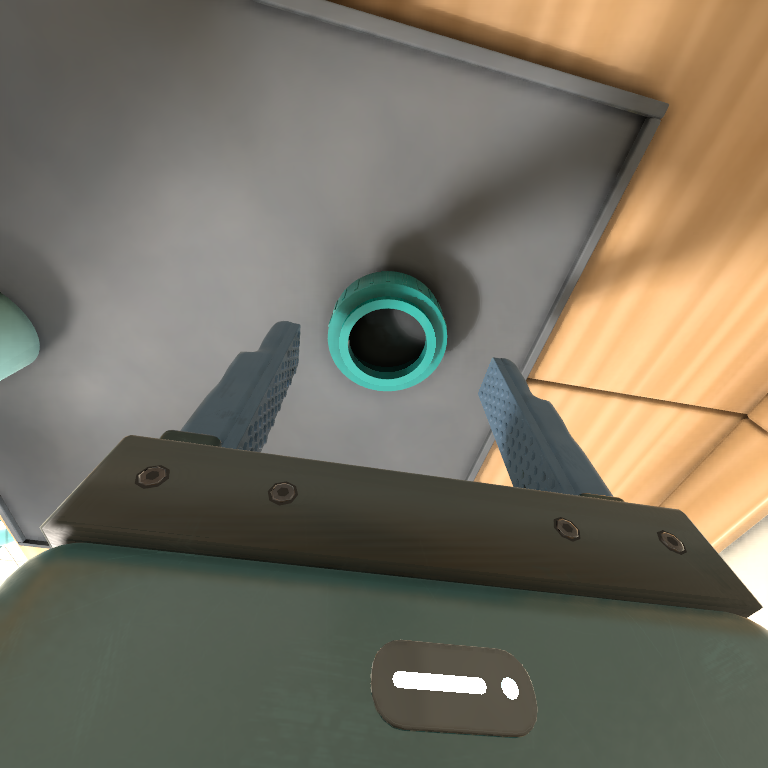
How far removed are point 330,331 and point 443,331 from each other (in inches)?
2.17

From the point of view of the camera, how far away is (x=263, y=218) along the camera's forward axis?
16.1cm

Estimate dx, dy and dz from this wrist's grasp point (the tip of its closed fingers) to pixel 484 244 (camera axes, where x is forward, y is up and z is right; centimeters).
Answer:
(1.5, 5.6, 4.3)

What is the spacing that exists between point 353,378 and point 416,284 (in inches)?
2.27

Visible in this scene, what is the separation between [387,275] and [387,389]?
0.059 m

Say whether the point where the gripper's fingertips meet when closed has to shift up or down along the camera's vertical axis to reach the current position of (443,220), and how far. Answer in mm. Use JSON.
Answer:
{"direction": "up", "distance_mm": 65}

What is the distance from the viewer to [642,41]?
13.4 cm

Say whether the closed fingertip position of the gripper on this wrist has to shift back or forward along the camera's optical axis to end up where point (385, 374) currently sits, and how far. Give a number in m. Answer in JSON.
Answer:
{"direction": "forward", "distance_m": 0.033}

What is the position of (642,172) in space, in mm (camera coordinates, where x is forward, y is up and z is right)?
(157, 95, 116)

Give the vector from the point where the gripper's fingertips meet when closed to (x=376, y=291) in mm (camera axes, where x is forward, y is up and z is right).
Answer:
(7, 32, -8)

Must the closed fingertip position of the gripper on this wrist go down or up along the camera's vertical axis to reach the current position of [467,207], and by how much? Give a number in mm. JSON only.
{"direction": "up", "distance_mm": 69}

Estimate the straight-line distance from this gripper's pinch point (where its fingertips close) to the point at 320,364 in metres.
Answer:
0.066

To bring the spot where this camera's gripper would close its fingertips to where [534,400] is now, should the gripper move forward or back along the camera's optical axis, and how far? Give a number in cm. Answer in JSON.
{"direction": "back", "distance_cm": 2.9}

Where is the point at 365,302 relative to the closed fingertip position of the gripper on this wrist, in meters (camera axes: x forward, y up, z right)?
(0.009, 0.027, -0.013)

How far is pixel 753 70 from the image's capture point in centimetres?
13.8

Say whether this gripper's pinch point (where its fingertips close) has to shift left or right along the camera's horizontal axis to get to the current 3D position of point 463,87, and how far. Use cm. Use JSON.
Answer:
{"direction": "right", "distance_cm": 2.6}

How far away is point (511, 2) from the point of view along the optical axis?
128 millimetres

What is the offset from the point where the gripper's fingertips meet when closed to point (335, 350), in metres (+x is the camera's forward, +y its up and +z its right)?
(0.024, 0.007, -0.029)

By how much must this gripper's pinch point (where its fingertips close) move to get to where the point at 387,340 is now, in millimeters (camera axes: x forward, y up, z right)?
(43, 14, -3)

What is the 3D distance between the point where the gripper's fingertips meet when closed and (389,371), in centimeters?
4.7
